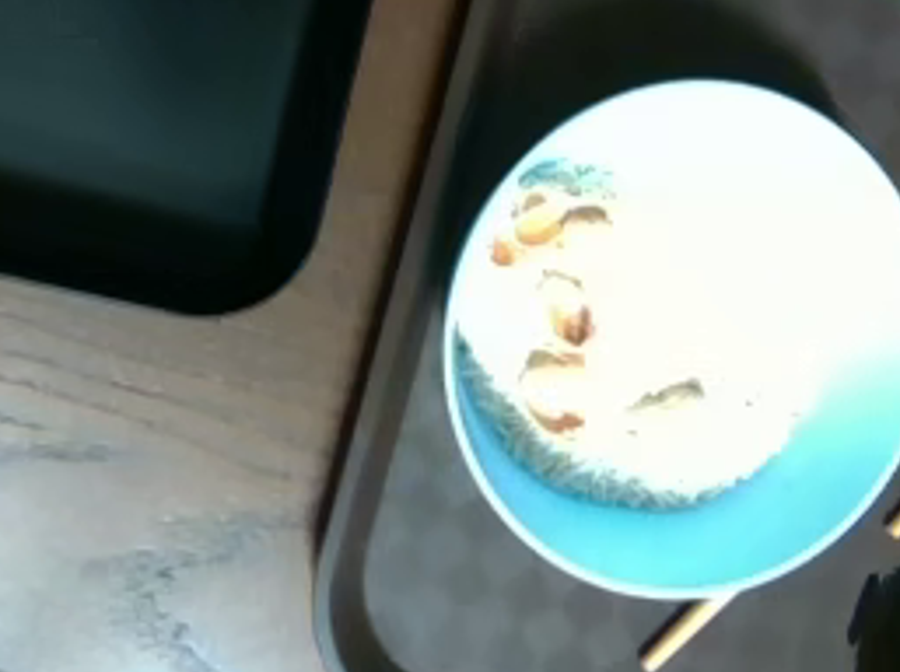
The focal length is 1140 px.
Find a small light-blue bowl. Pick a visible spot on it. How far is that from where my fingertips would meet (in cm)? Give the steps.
Where the fingertips would meet: at (331, 633), depth ≈ 9.5 cm
Small light-blue bowl: at (817, 232), depth ≈ 28.2 cm
Ahead = object depth - fingertip depth = 28.2 - 9.5 = 18.7 cm
Right of the fingertips ≈ 11.9 cm
Down from the fingertips ≈ -3.3 cm
Distance = √(ahead² + right² + down²) = √(18.7² + 11.9² + (-3.3)²) = 22.4 cm
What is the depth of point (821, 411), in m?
0.290
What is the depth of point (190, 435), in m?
0.294
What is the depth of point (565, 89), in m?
0.299
